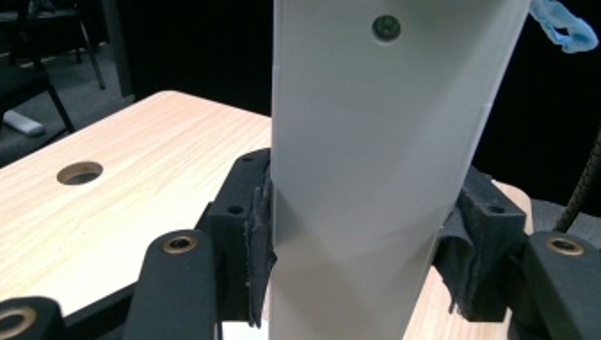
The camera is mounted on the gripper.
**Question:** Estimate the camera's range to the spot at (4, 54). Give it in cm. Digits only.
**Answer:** 193.9

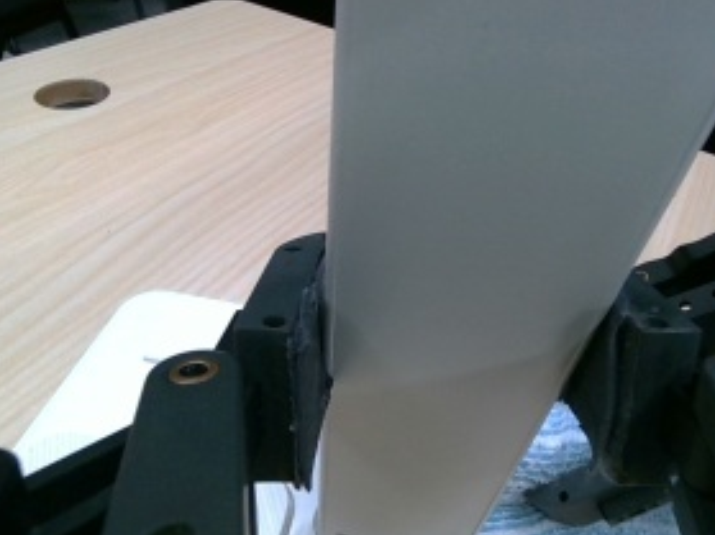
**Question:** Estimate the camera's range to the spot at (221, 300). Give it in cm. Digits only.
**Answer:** 26.9

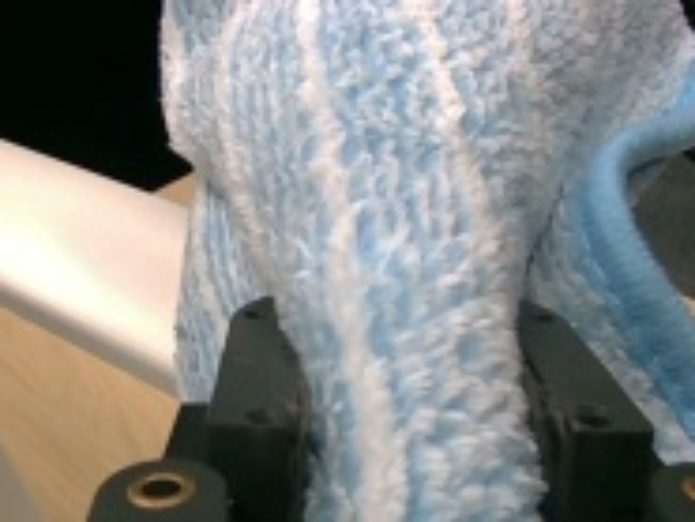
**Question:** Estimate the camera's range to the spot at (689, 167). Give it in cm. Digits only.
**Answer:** 195.5

